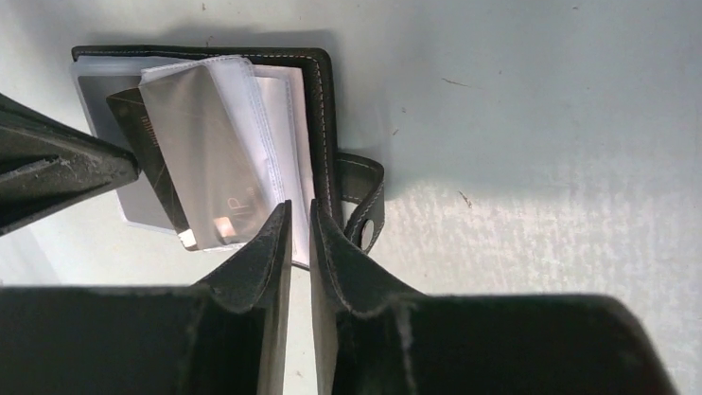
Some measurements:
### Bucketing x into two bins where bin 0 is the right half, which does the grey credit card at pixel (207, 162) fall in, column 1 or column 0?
Column 1

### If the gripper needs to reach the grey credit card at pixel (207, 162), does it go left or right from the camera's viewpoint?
Left

